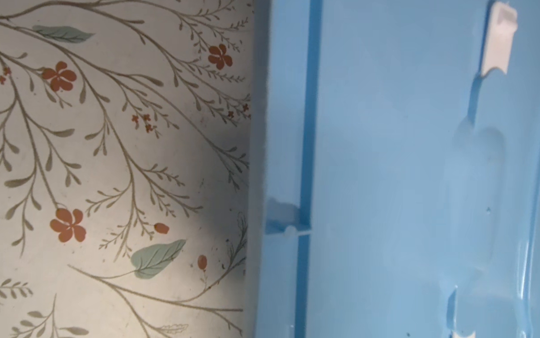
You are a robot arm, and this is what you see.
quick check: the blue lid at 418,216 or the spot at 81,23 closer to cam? The blue lid at 418,216
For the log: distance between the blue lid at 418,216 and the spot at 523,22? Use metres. Around 0.098 m
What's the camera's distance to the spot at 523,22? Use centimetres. Around 15.2 cm
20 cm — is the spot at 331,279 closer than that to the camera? Yes
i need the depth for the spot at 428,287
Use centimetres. Around 12.8 cm
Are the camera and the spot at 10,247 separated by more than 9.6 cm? Yes
